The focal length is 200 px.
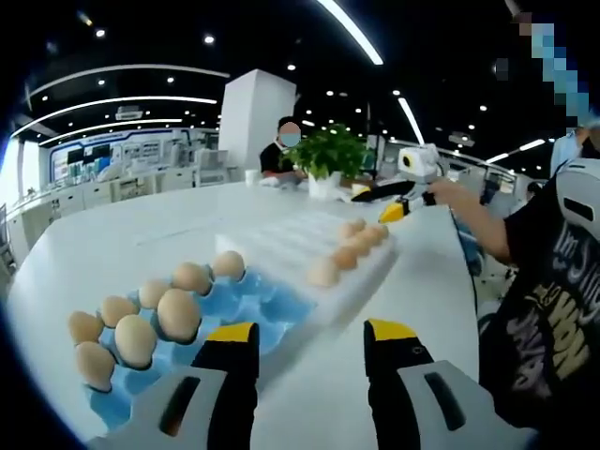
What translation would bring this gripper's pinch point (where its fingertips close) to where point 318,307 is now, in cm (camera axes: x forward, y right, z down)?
(6.8, 1.4, 2.8)

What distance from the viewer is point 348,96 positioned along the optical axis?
3.80m

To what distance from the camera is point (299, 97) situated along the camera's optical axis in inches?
151.42

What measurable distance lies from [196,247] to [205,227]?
0.11 metres

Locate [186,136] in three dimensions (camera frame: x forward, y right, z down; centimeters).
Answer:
(494.0, -381.8, -295.8)

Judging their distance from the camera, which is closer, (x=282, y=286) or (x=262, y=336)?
(x=262, y=336)

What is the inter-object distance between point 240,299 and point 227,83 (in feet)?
14.96

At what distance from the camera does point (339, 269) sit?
0.25m

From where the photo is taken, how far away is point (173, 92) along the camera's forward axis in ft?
10.31

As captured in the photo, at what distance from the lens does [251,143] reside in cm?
304.5

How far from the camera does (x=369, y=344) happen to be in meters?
0.08

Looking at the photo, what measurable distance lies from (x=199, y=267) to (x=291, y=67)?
3800 millimetres

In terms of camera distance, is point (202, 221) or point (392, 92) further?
point (392, 92)

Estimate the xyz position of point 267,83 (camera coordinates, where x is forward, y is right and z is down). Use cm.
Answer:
(283.9, -70.8, -263.8)

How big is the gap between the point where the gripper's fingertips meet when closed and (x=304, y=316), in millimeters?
67

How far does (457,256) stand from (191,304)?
0.57m

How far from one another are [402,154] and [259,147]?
326.6 cm

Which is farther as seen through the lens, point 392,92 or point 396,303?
point 392,92

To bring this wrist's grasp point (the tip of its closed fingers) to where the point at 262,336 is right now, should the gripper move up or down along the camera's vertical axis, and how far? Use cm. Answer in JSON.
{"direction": "down", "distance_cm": 4.1}

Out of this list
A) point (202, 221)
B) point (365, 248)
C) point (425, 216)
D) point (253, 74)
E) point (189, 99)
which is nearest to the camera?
point (365, 248)

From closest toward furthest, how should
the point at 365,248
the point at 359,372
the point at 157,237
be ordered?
the point at 359,372 → the point at 365,248 → the point at 157,237

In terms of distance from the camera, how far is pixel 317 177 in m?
0.82

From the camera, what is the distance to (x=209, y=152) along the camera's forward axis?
8.412ft

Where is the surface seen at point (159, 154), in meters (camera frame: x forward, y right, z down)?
(4.623, -4.584, -2.363)

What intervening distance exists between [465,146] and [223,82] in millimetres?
6752

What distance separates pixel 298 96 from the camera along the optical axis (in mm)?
3731

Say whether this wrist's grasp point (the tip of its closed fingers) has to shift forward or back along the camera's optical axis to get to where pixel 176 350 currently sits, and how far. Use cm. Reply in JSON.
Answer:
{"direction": "back", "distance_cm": 1.9}
